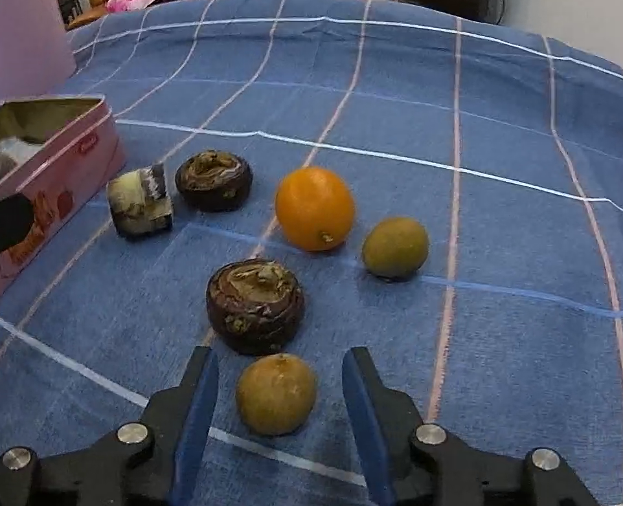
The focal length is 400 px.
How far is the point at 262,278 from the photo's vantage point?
5.60 inches

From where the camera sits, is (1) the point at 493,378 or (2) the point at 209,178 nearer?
(1) the point at 493,378

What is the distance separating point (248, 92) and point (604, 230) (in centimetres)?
28.2

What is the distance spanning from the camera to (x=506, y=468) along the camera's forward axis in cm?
6.6

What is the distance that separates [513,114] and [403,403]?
0.29 metres

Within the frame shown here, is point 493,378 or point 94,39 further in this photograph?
point 94,39

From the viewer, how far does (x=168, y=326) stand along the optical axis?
15.3 cm

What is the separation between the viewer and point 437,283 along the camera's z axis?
0.552 feet

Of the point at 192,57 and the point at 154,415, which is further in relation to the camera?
the point at 192,57

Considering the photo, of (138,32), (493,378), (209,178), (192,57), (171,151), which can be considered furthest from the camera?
(138,32)

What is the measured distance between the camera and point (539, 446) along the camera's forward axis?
0.371 ft

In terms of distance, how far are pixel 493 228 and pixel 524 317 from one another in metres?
0.06

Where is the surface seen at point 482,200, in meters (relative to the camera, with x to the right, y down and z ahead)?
(0.097, -0.029, 0.209)

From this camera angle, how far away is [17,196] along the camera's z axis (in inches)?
3.95

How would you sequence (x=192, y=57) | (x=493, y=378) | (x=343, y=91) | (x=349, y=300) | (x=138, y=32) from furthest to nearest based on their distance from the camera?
(x=138, y=32), (x=192, y=57), (x=343, y=91), (x=349, y=300), (x=493, y=378)

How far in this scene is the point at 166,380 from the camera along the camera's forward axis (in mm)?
136

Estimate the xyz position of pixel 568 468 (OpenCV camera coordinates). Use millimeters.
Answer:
(54, 43, 60)

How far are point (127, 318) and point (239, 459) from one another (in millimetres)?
78

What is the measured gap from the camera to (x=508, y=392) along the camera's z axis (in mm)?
130

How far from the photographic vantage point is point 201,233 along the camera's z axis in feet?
0.63

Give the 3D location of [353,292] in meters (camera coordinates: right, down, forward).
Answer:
(0.018, 0.017, 0.167)

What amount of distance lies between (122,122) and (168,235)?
0.16 m

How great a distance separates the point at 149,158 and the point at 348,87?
6.83 inches
